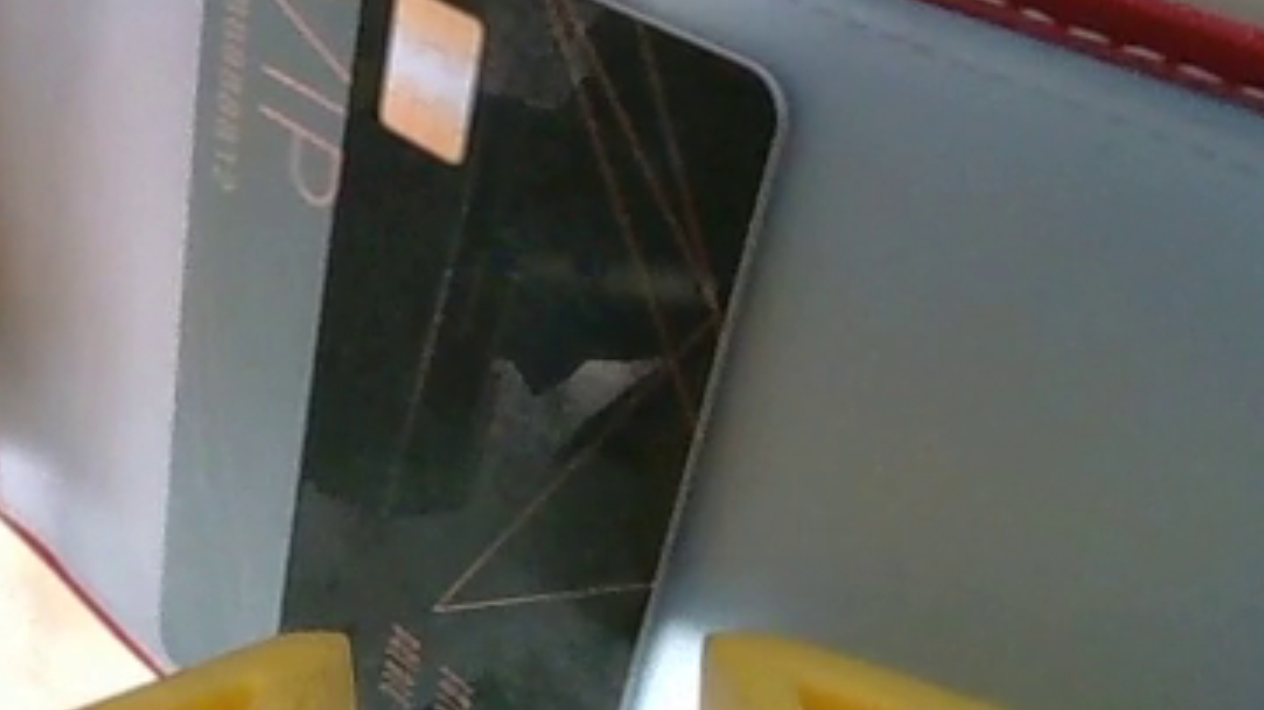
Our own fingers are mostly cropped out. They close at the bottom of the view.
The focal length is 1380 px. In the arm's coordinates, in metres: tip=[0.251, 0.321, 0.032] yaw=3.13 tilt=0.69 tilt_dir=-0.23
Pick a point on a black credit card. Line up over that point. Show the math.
Black credit card: at (484, 375)
Going straight down, the gripper lands at: (622, 620)
Error right in the image: about -0.012 m
Error up in the image: about 0.016 m
Image right, in the arm's axes = (cos(yaw), sin(yaw)) = (cos(3.13), sin(3.13)) = (-1.000, 0.012)
Image up, in the arm's axes = (-sin(yaw), cos(yaw)) = (-0.012, -1.000)
Move = error right * image right + error up * image up = -0.012 * (-1.000, 0.012) + 0.016 * (-0.012, -1.000) = (0.012, -0.016) m
Goal = tip + move = (0.251, 0.321) + (0.012, -0.016) = (0.263, 0.305) m
Length of the move = sqrt(0.012^2 + (-0.016)^2) = 0.02000 m
Lined up already (within 0.02 m)? 0.02000 >= 0.02, so no
